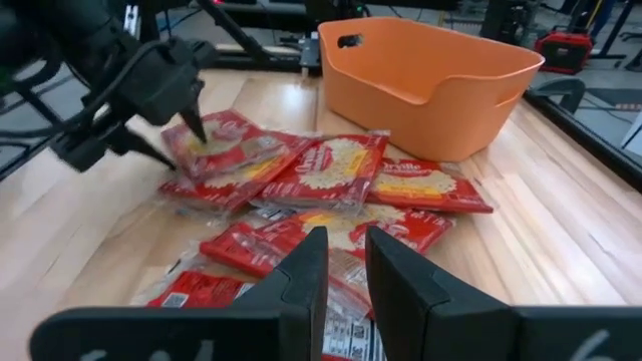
Edge to edge, how wide is the orange basket?
That'd be about 26.0 cm.
What is the direct line distance between the red popcorn bag seen at column 217, row 196 and the packet seen at column 242, row 144?
9.2 cm
